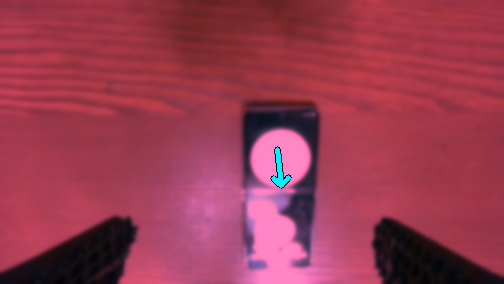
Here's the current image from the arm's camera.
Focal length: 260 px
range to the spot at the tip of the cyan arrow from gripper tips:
15.0 centimetres
